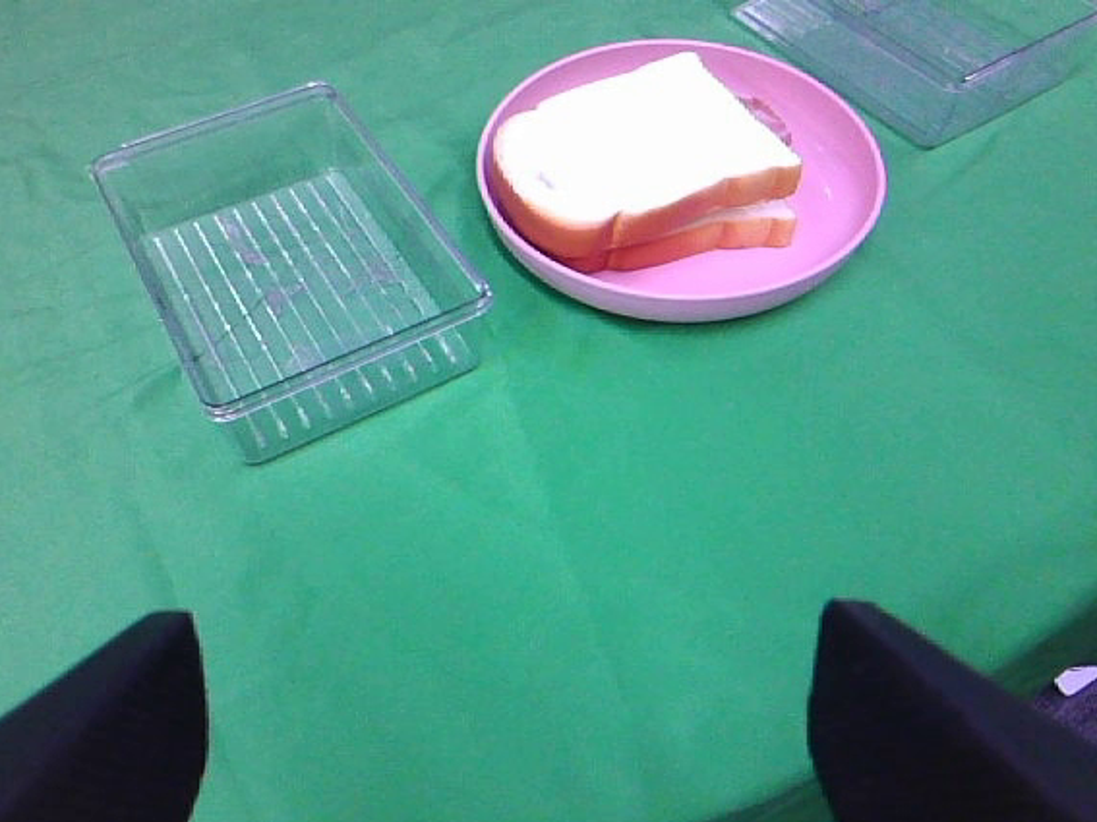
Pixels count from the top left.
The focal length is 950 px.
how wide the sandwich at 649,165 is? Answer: about 14.4 cm
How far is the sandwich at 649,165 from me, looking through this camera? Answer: about 46.3 cm
